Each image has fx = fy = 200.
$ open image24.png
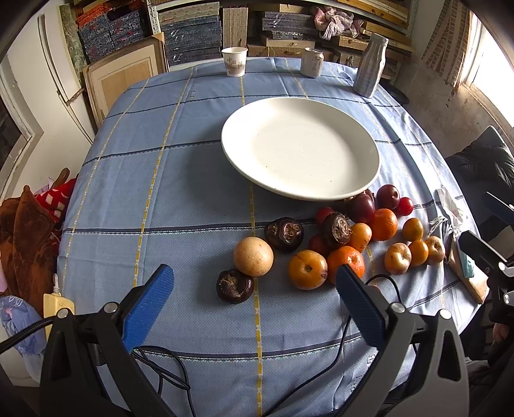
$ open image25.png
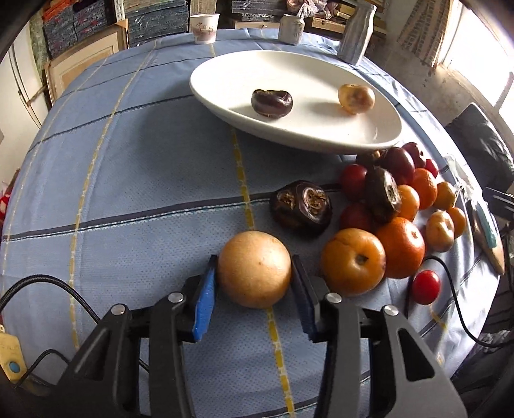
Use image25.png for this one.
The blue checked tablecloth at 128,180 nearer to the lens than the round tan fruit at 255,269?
Nope

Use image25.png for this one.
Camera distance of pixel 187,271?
123 mm or so.

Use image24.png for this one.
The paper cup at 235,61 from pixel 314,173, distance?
408 mm

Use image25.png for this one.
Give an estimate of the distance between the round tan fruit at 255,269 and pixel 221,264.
Roughly 20 mm in a straight line.

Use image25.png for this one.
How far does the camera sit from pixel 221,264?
It's roughly 105 mm from the lens.

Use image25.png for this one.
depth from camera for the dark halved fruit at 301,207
Maybe 128 mm.

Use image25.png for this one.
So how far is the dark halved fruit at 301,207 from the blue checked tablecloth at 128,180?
Straight line: 147 mm.

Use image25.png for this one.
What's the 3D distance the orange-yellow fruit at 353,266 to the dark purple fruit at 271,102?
Estimated: 148 mm.

